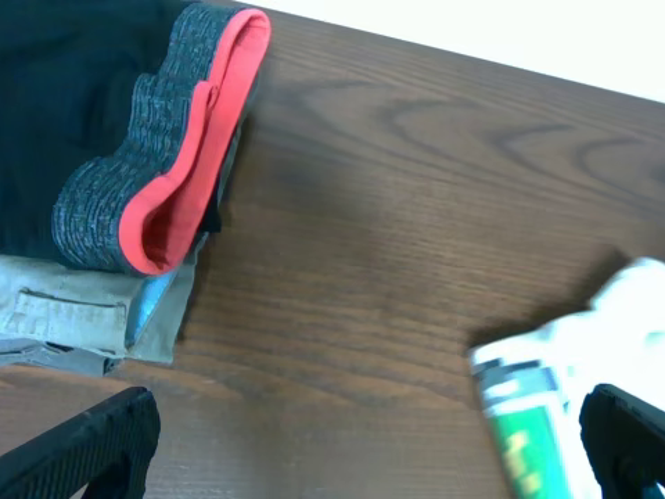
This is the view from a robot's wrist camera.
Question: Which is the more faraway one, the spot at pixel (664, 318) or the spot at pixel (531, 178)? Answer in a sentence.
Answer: The spot at pixel (531, 178) is further away.

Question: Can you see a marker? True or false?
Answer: false

